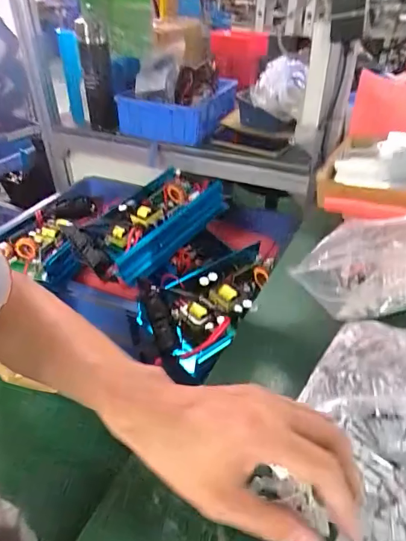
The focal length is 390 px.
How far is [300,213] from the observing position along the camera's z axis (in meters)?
0.859

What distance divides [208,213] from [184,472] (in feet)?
1.888

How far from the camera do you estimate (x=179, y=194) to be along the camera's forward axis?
79.6 cm

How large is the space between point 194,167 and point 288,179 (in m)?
0.225

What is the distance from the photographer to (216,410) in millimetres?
239

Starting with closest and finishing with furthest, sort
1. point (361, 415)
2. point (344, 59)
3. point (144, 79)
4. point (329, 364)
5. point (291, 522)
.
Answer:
point (291, 522) → point (361, 415) → point (329, 364) → point (344, 59) → point (144, 79)

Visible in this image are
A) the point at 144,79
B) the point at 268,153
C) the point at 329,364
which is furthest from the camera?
the point at 144,79

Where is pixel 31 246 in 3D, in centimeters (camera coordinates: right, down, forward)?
(-31.1, -4.3, 71.3)

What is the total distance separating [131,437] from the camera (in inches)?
10.09

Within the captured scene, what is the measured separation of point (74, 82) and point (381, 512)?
97.2 centimetres

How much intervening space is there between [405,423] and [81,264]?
1.818 ft

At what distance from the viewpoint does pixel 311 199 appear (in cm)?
82.1

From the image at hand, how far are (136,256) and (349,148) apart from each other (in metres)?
0.419

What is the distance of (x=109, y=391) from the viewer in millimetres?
278

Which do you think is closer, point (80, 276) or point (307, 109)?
point (80, 276)

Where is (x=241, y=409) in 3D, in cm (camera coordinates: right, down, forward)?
(2.3, 8.2, 23.2)

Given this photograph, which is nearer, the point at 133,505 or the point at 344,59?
the point at 133,505

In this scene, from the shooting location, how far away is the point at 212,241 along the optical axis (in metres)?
0.776

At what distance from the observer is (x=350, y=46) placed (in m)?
0.630

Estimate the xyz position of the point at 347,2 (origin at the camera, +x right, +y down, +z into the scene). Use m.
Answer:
(0.212, -0.394, 0.580)

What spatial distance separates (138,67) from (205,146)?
25.9 cm

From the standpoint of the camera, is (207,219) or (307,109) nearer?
(207,219)

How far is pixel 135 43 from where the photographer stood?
108.3cm
